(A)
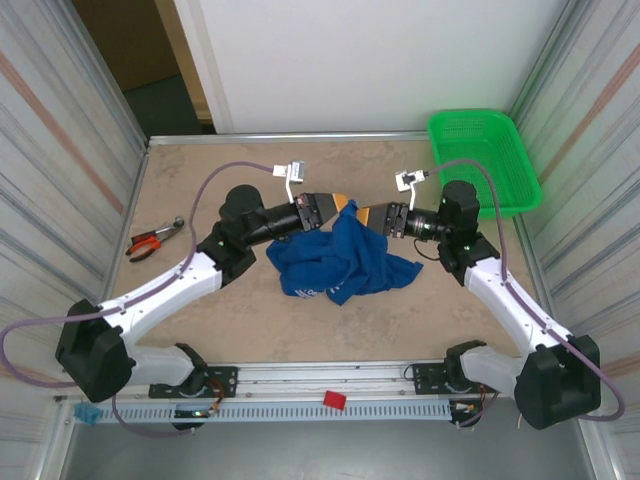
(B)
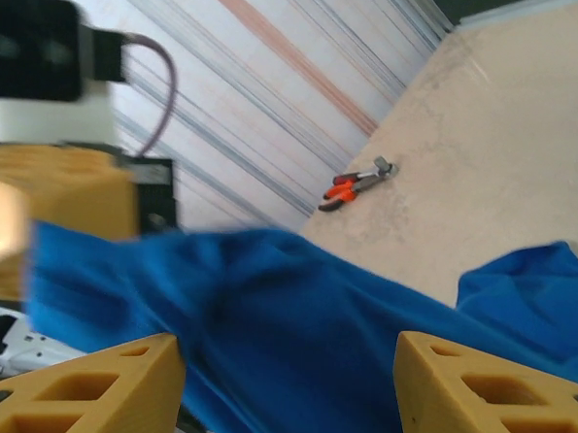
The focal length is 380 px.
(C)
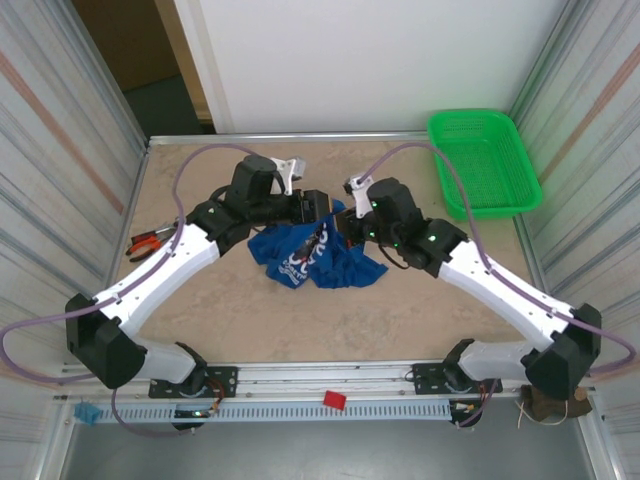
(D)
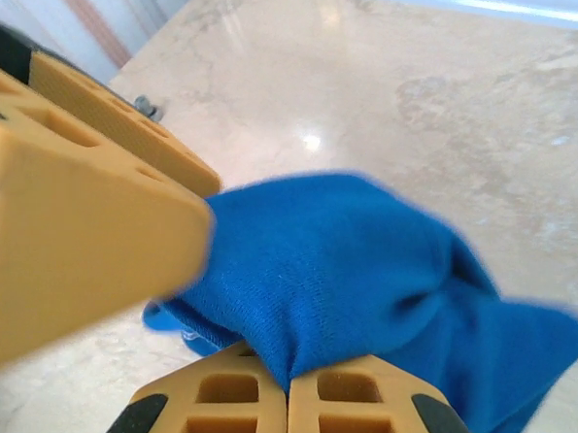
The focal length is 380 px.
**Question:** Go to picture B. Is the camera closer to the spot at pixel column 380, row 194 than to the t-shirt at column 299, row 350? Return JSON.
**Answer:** {"value": false}

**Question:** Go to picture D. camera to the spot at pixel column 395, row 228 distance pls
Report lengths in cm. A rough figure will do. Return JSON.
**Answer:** {"value_cm": 11}

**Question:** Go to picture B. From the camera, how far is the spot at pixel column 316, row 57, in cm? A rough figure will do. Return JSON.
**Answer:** {"value_cm": 76}

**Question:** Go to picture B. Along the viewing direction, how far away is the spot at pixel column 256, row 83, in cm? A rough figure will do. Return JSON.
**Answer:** {"value_cm": 75}

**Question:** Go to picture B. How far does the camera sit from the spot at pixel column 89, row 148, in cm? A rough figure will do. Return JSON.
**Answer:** {"value_cm": 17}

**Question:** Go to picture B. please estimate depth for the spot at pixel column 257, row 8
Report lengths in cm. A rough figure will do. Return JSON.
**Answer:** {"value_cm": 71}

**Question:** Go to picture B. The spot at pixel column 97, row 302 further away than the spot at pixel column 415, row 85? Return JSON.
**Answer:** {"value": false}

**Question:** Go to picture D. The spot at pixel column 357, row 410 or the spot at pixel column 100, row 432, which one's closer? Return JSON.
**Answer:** {"value": "spot at pixel column 357, row 410"}

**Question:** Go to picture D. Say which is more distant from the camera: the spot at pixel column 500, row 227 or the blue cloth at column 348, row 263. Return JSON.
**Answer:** {"value": "spot at pixel column 500, row 227"}

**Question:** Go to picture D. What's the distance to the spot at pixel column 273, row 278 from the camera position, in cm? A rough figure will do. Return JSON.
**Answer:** {"value_cm": 8}

